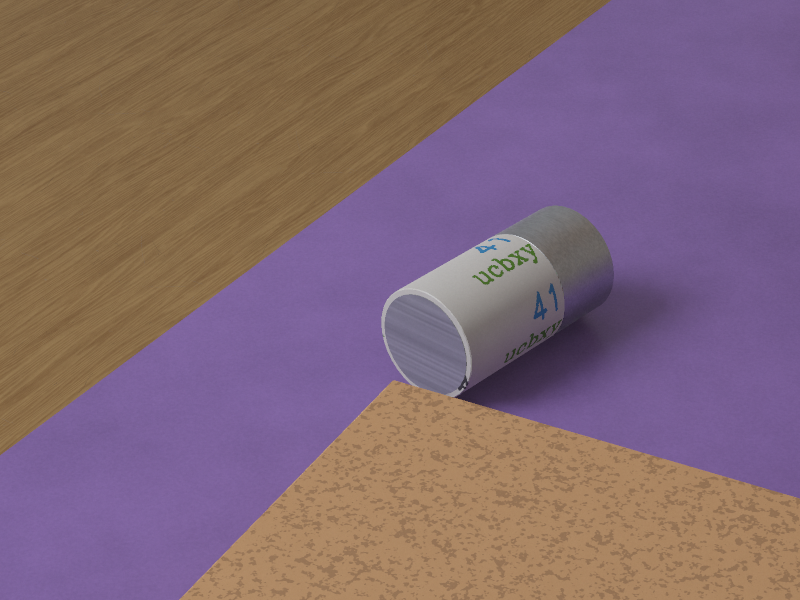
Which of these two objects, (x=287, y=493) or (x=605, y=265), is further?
(x=605, y=265)

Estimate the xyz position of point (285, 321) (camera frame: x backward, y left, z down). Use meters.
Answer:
(-0.470, 0.026, 0.005)

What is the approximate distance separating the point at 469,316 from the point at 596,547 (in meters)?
0.082

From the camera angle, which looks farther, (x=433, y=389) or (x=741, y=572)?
(x=433, y=389)

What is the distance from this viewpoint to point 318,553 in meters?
0.359

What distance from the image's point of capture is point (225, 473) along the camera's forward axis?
1.375 ft

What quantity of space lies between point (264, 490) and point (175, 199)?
1586 mm

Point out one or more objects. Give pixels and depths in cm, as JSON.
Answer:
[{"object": "battery", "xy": [497, 300], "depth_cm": 43.5}]

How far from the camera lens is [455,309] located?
428mm

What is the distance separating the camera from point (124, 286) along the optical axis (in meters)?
1.841

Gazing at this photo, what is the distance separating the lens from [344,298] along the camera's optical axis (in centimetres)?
47.8

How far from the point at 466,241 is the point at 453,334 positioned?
0.249 ft

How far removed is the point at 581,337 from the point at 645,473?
3.45 inches

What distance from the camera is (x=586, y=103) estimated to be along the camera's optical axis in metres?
0.568

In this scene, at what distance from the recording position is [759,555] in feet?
1.175

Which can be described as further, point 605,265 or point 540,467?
point 605,265

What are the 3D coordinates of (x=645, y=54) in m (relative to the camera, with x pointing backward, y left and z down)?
(-0.596, -0.072, -0.072)

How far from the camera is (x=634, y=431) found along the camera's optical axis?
431 millimetres
